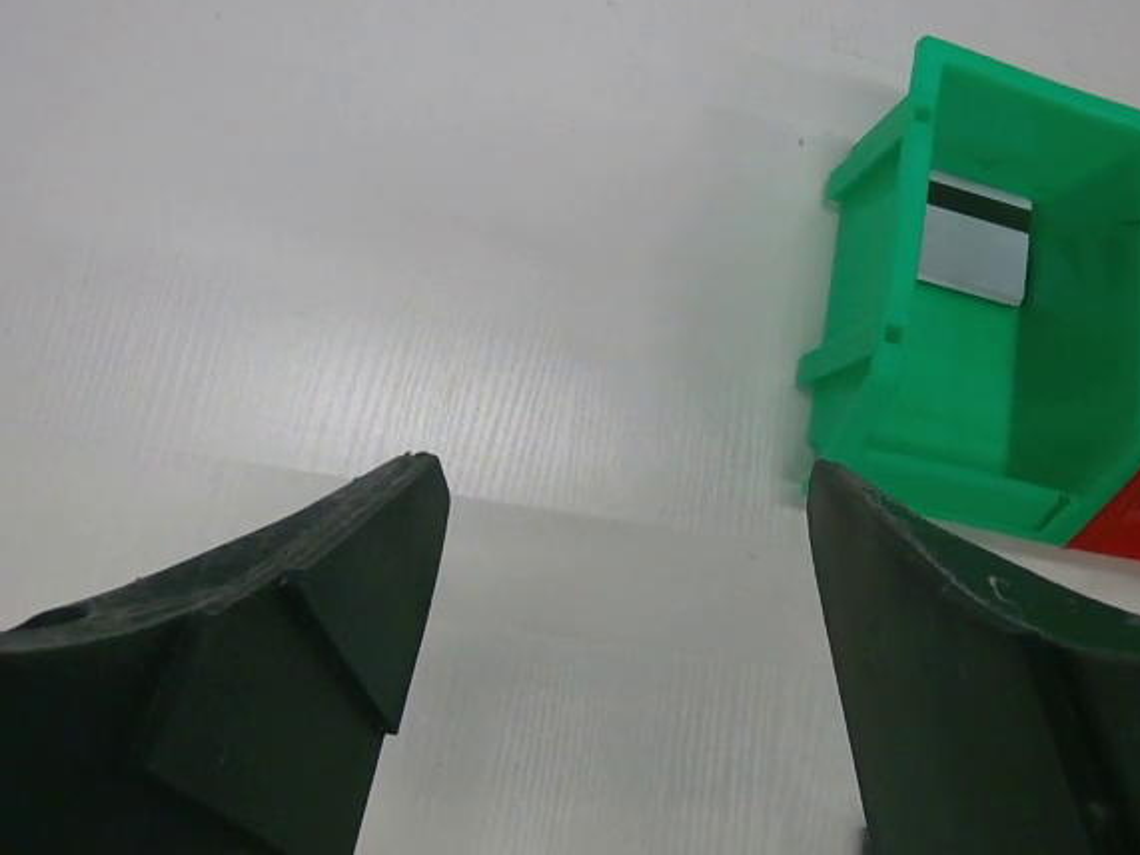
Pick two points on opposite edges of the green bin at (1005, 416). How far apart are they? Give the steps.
True size ≈ 18.2 cm
Edges: (962, 523), (1031, 75)
Size in the image = √((1031 - 962)² + (523 - 75)²) = 453 px
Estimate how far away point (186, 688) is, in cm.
6.7
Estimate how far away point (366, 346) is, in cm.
31.0
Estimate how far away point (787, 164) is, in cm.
36.4
